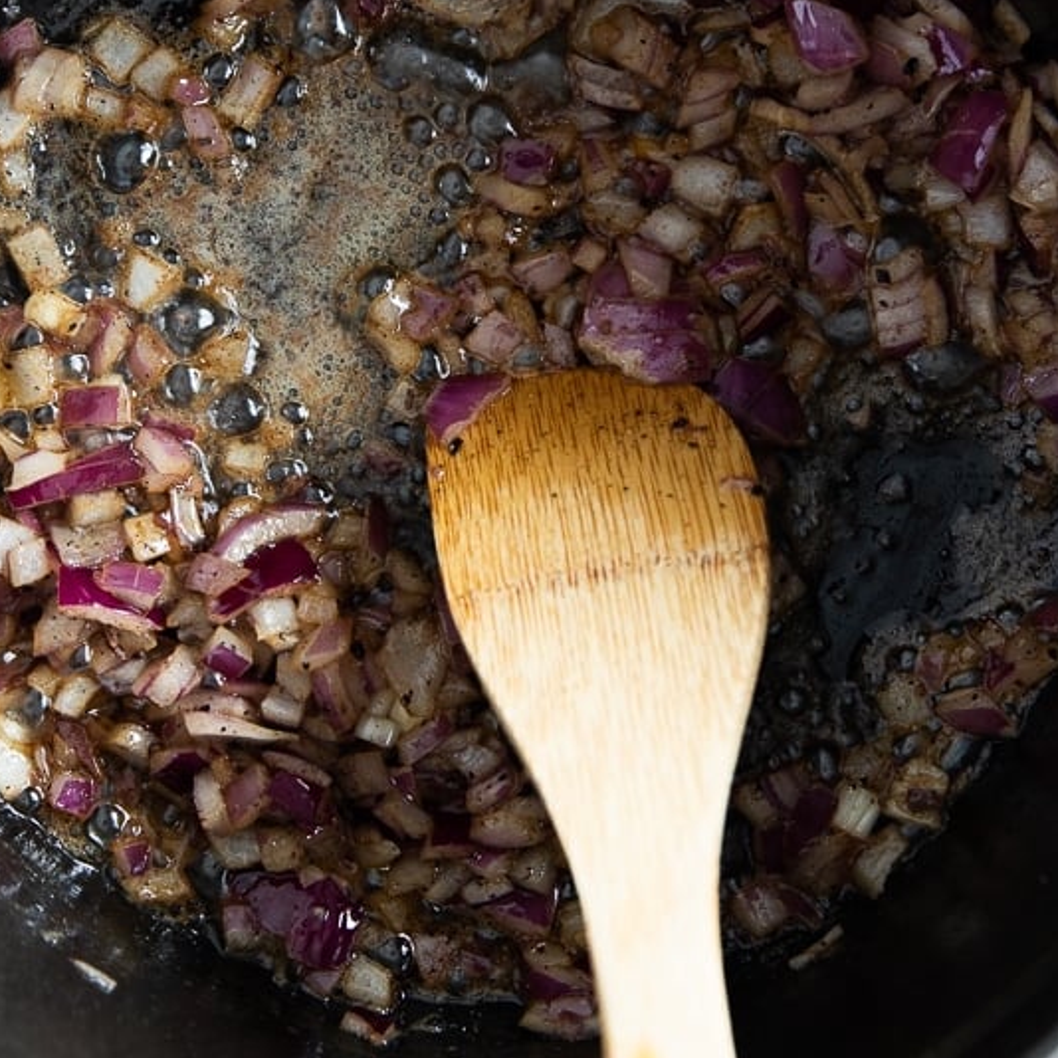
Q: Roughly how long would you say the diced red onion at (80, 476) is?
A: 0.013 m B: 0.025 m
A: B
